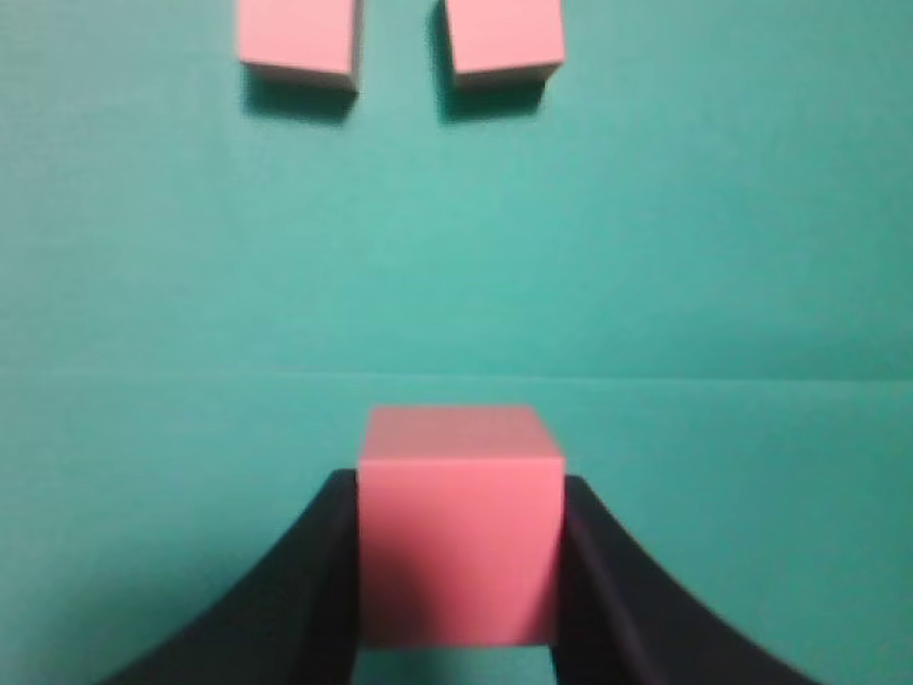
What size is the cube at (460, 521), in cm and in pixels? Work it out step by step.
Physical span: about 3.9 cm
Edges: (460, 407), (460, 645)
Span in pixels = 645 - 407 = 238 px
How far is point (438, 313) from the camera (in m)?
0.23
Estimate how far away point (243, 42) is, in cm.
18.9
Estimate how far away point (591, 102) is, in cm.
22.4
